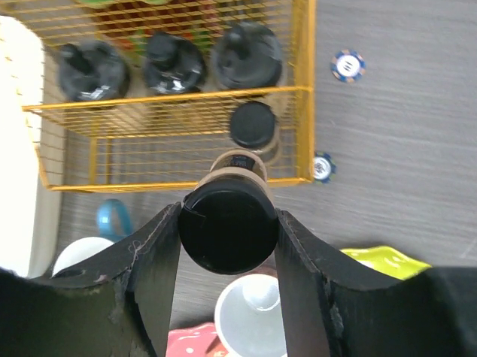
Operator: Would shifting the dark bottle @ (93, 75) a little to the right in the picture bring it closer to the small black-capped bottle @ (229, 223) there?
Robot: Yes.
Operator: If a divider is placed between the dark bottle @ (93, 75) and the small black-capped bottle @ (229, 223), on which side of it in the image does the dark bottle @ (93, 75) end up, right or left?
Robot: Left.
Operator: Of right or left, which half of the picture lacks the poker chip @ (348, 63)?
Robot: Left.
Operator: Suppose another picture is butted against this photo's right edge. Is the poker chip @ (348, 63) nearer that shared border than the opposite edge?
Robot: Yes.
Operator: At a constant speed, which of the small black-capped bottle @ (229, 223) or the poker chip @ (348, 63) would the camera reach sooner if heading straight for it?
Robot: The small black-capped bottle.
